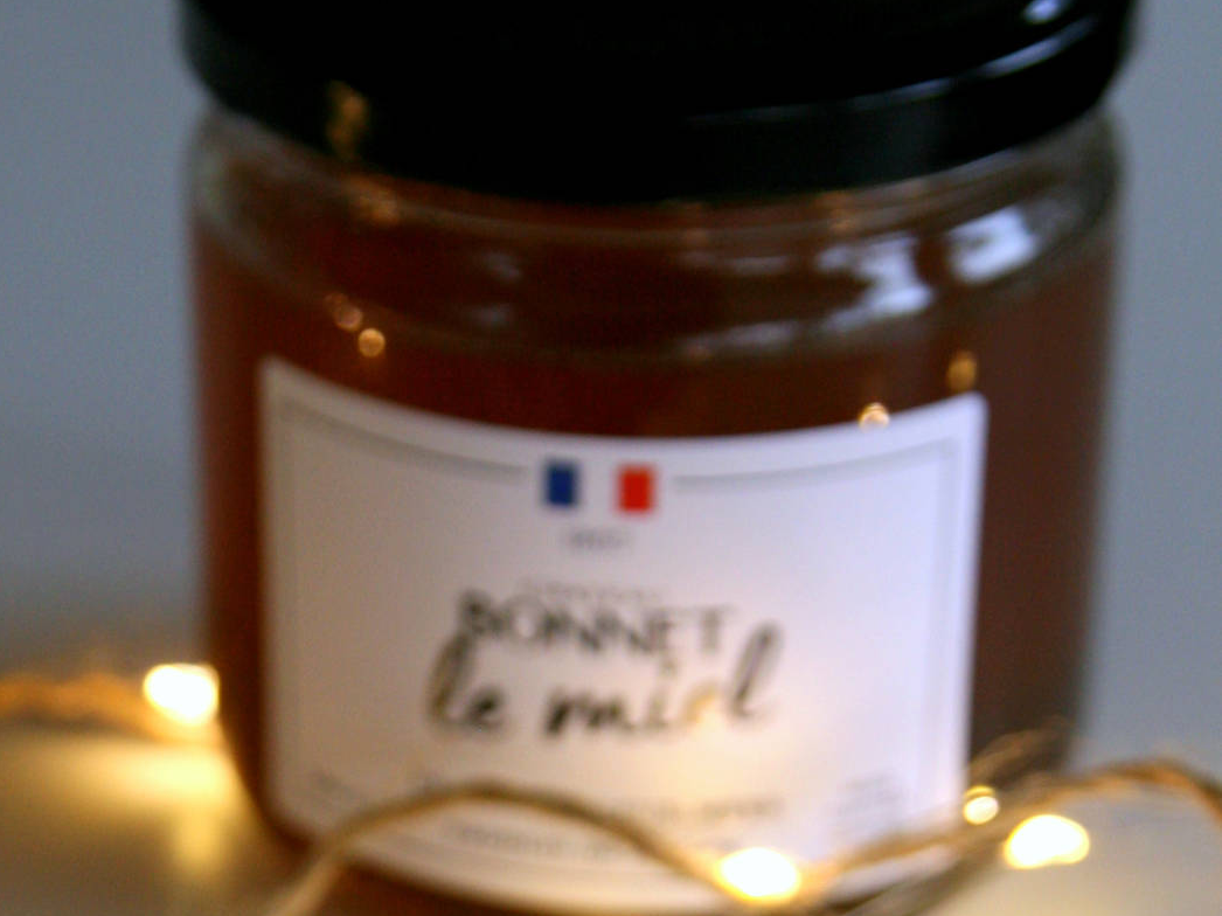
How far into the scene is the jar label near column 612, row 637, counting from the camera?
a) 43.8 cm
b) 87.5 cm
a
